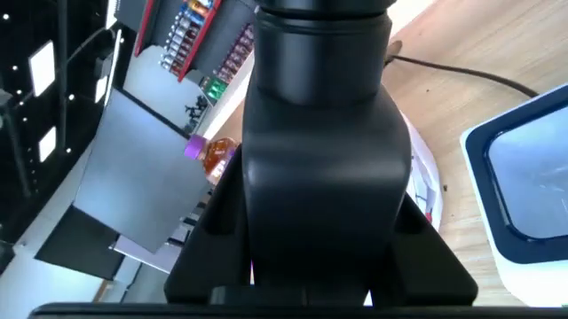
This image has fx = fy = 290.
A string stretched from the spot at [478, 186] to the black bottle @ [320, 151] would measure 17.4 cm.
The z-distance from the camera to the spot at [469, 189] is 25.8 cm.
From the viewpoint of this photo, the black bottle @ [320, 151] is 6.1 cm away.
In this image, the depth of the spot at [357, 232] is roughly 7.2 cm.
